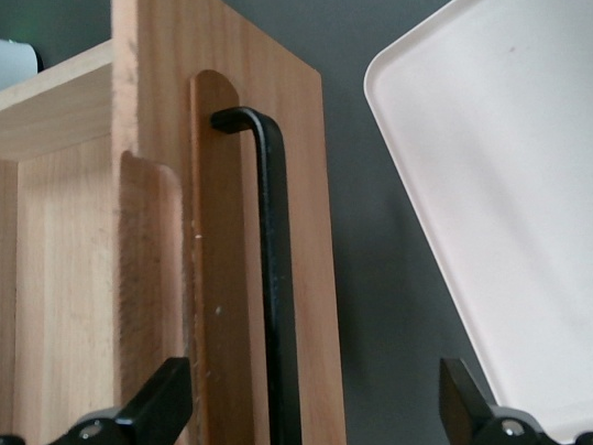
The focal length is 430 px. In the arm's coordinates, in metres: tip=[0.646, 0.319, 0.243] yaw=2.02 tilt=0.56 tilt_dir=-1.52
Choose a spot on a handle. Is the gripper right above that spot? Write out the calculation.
Handle: at (238, 119)
Where the gripper would land: (474, 296)
Gap right in the image: about -0.029 m
Gap up in the image: about 0.095 m
Image right, in the arm's axes = (cos(yaw), sin(yaw)) = (cos(2.02), sin(2.02)) = (-0.434, 0.901)
Image up, in the arm's axes = (-sin(yaw), cos(yaw)) = (-0.901, -0.434)
Move = gap right * image right + gap up * image up = -0.029 * (-0.434, 0.901) + 0.095 * (-0.901, -0.434) = (-0.073, -0.067) m
Goal = tip + move = (0.646, 0.319) + (-0.073, -0.067) = (0.573, 0.252) m
Distance to move = sqrt((-0.073)^2 + (-0.067)^2) = 0.099 m
Lined up (within 0.02 m)? 0.099 >= 0.02, so no
